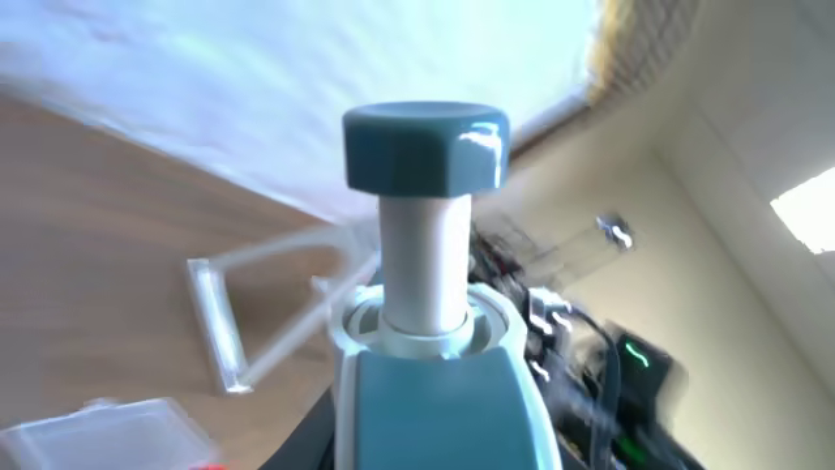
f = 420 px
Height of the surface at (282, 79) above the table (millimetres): 186
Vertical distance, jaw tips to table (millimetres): 327
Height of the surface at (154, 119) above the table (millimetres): 40
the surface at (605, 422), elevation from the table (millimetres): 357
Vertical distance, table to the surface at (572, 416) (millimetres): 334
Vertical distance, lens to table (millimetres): 364
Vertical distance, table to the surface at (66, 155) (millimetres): 0
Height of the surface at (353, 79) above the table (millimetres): 259
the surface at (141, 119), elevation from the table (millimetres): 31
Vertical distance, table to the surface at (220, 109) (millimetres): 99
